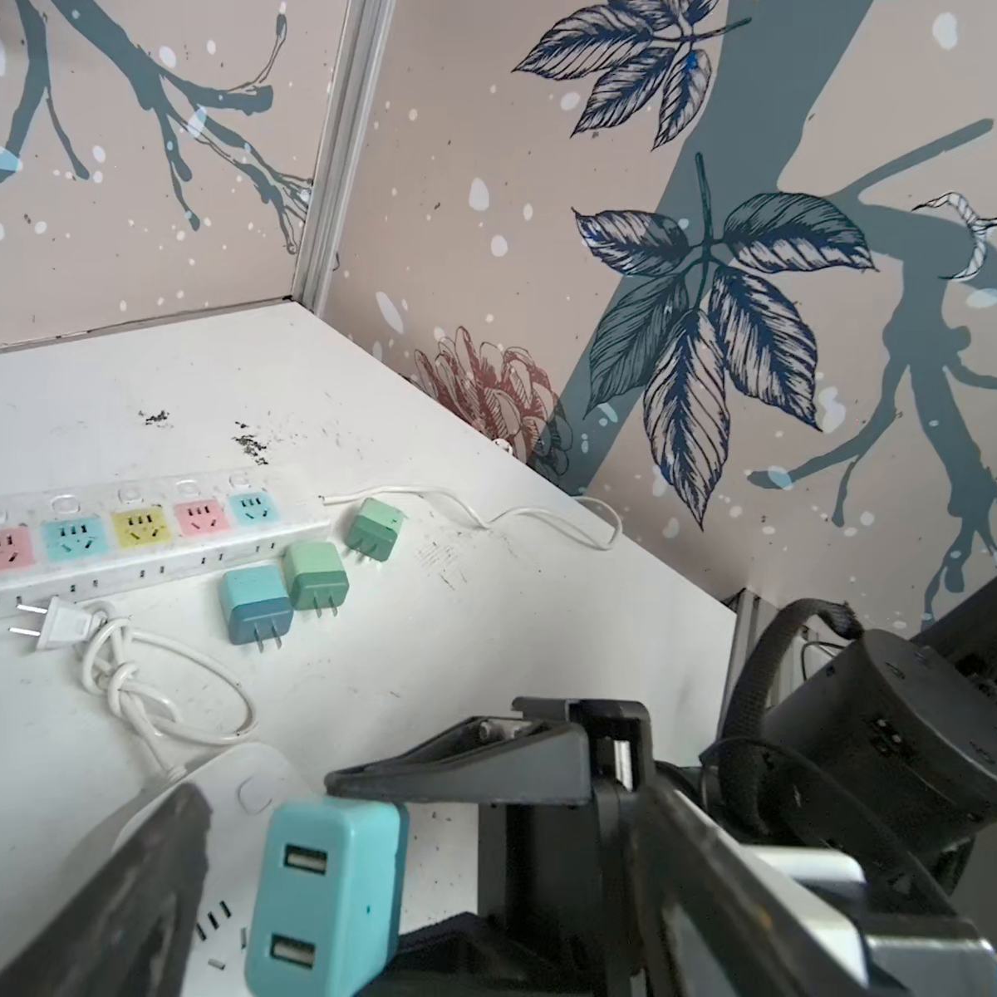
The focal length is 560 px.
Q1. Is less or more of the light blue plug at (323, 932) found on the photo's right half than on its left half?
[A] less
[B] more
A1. [A] less

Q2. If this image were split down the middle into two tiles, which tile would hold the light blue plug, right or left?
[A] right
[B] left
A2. [B] left

